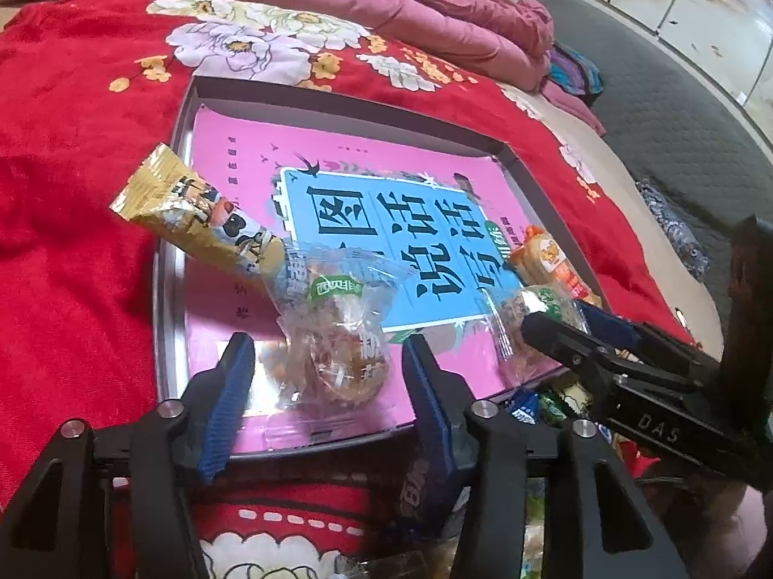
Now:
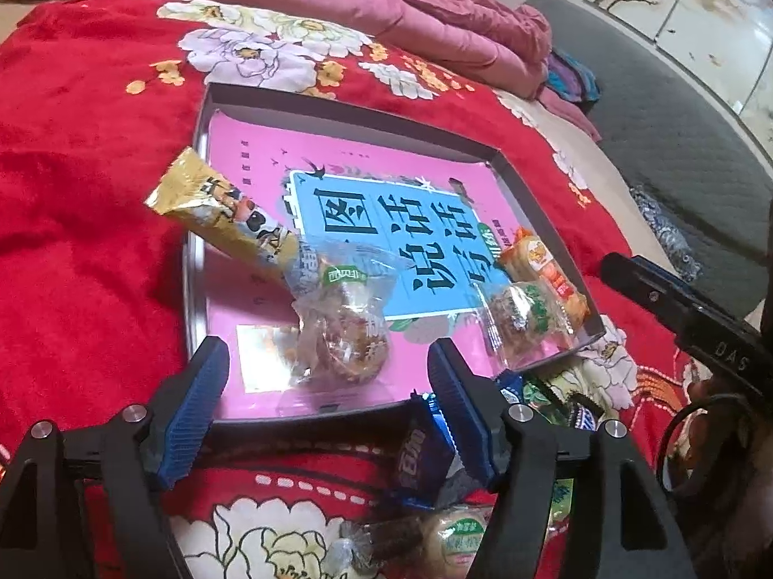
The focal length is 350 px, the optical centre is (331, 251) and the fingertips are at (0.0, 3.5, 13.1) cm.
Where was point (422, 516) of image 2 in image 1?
[425, 549]
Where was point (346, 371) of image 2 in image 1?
[338, 396]
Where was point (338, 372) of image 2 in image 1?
[328, 398]
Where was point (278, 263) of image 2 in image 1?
[260, 272]
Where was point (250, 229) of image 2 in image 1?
[228, 234]
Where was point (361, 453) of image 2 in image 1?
[358, 484]
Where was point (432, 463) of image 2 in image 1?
[434, 491]
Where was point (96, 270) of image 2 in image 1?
[69, 281]
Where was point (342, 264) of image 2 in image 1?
[333, 273]
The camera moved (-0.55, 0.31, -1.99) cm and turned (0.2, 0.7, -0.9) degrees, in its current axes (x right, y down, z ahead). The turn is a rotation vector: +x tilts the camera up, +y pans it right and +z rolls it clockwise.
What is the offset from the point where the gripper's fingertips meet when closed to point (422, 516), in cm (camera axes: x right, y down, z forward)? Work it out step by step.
Same point in image 1: (425, 549)
Lens distortion: too large to triangulate
Depth ~ 11.7 cm
Right of the camera ~ 4.0 cm
Down from the camera ~ 11.6 cm
Offset = (right, down, depth) - fingertips = (4.0, 11.6, 11.7) - (0.0, 3.5, 13.1) = (4.0, 8.1, -1.4) cm
Would closing now pinch that exact spot? no
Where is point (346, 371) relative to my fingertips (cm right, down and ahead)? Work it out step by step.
Same point in image 1: (338, 396)
Lens distortion: too large to triangulate
Depth ~ 13.4 cm
Right of the camera ~ 0.6 cm
Down from the camera ~ 4.8 cm
Offset = (right, down, depth) - fingertips = (0.6, 4.8, 13.4) - (0.0, 3.5, 13.1) = (0.6, 1.3, 0.3) cm
Would closing now pinch that exact spot? maybe
